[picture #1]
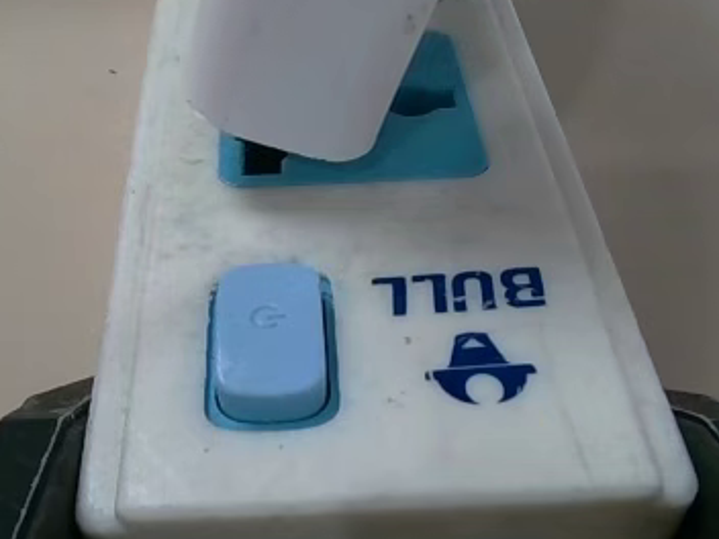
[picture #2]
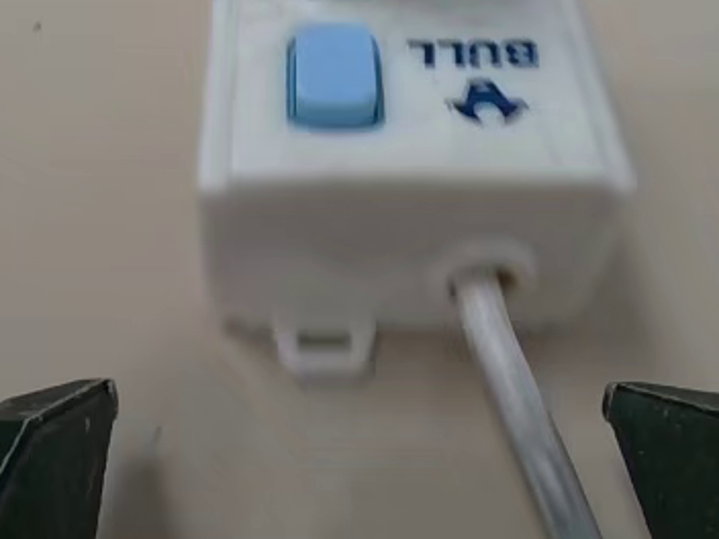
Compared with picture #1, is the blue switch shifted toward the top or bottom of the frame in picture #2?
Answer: top
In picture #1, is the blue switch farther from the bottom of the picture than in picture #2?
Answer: no
